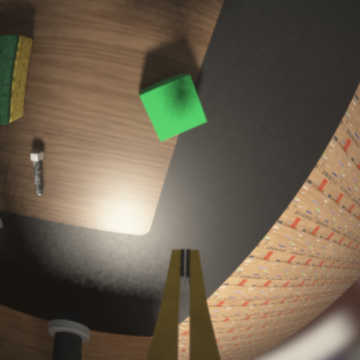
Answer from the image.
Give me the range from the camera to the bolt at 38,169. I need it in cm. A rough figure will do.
17 cm
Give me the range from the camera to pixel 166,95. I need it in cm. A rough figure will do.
14 cm
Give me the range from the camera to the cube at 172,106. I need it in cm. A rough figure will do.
14 cm
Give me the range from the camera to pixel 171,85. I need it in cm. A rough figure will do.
14 cm
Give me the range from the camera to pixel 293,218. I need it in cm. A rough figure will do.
121 cm
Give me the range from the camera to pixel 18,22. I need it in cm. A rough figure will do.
11 cm
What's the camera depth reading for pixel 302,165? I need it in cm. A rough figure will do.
24 cm
